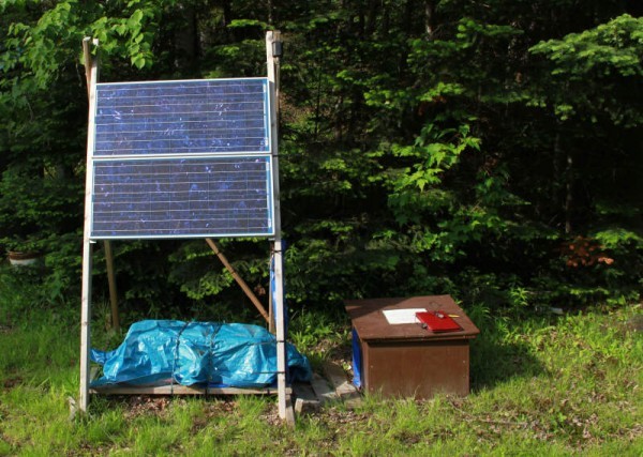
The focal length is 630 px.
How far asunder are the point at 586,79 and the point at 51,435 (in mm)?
5131

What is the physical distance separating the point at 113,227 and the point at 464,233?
11.2 feet

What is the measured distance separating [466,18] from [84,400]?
437 cm

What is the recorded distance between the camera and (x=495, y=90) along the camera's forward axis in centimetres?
577

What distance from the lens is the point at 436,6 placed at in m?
6.16

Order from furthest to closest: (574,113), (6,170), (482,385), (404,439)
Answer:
(6,170)
(574,113)
(482,385)
(404,439)

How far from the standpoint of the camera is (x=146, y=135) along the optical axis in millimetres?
4344

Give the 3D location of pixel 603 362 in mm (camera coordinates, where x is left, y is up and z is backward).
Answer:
(-2423, -1150, -5402)

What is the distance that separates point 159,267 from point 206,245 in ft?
2.33

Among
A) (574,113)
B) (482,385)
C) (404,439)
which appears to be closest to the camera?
(404,439)

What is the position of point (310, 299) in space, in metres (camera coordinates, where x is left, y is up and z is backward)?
(0.11, -0.69, -6.10)

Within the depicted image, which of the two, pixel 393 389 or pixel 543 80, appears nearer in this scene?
pixel 393 389

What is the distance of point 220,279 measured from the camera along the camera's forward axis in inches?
230

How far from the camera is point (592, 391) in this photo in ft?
15.8

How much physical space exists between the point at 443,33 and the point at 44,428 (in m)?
4.89

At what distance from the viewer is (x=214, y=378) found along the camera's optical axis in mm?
4488

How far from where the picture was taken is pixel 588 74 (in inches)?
222

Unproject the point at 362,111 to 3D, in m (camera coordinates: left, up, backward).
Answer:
(-0.42, 1.20, -6.47)

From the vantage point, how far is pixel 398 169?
605 centimetres

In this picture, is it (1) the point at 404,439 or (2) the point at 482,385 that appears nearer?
(1) the point at 404,439

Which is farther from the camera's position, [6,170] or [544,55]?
[6,170]

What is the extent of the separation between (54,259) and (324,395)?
10.2 ft

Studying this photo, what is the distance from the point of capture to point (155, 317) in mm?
6324
